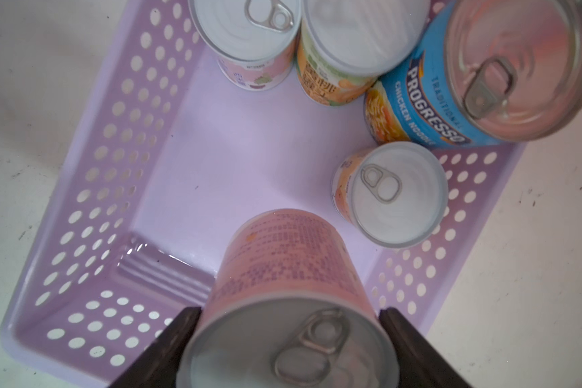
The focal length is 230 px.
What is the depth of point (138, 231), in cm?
22.0
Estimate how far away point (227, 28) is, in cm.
15.1
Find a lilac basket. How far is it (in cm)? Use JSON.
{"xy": [190, 154], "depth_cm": 21.5}
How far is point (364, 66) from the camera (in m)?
0.137
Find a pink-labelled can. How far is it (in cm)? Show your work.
Position in the image: (246, 24)
Edges: (204, 40), (295, 40)
Apparent size = 295 - 204 = 91 px
Real size: about 6.0 cm
Distance = focal length * real size / apparent size = 230 * 6.0 / 91 = 15.2 cm
